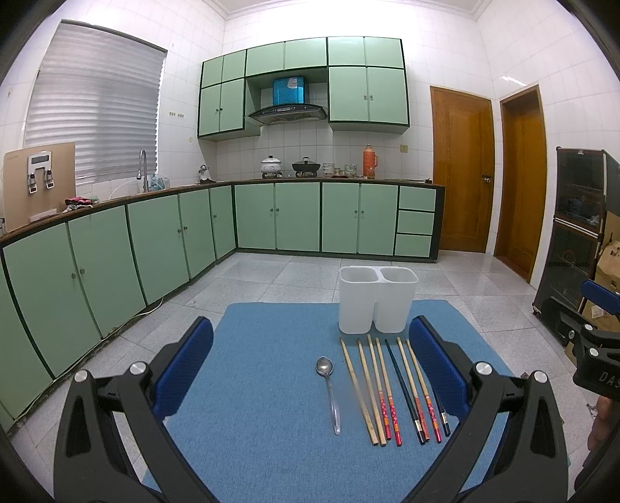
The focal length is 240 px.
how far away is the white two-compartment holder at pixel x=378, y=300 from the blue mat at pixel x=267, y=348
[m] 0.22
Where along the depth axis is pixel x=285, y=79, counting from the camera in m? 2.06
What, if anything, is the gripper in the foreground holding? Nothing; it is empty.
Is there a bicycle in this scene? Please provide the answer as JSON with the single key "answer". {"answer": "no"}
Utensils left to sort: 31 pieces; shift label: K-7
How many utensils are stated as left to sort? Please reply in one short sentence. There are 31 pieces left to sort.
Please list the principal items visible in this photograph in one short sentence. The photograph shows a spoon, several chopsticks and a white two-compartment holder on a blue mat, with green cabinets, a range hood, pots and wooden doors behind.
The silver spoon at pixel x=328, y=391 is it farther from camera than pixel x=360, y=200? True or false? false
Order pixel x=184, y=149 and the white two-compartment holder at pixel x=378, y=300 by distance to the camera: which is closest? white two-compartment holder at pixel x=378, y=300
